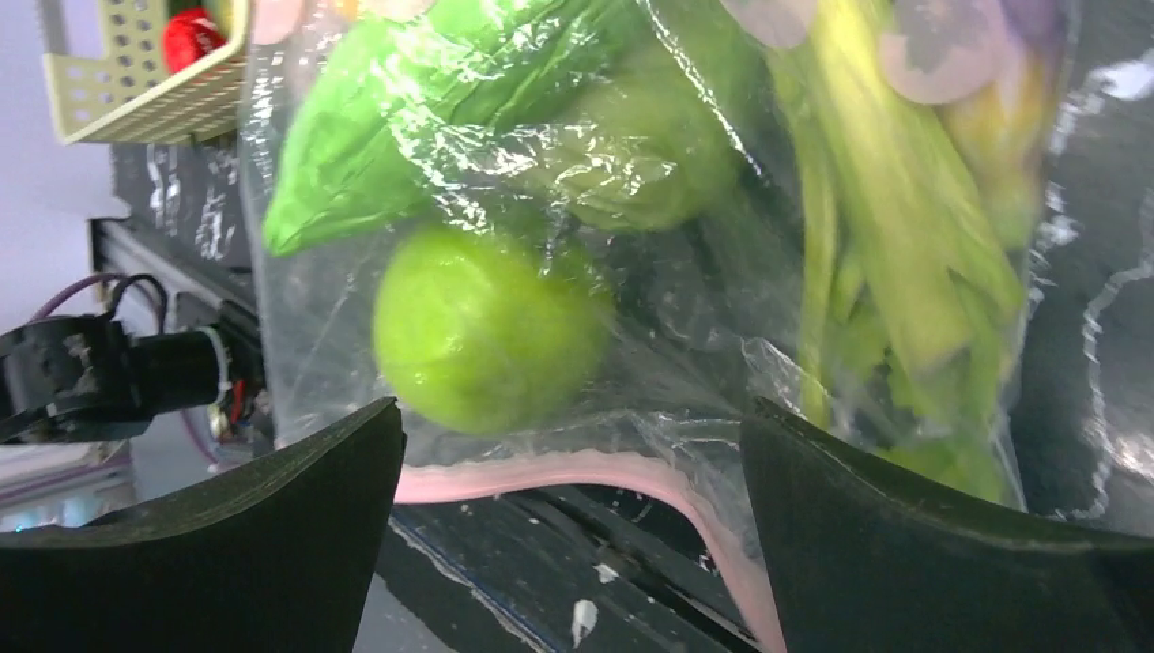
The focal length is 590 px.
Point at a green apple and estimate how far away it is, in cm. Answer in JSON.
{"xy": [494, 312], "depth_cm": 17.2}
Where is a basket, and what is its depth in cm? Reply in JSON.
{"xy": [94, 98], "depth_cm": 43.0}
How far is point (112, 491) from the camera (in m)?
0.715
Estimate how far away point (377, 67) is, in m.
0.155
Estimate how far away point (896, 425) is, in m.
0.184
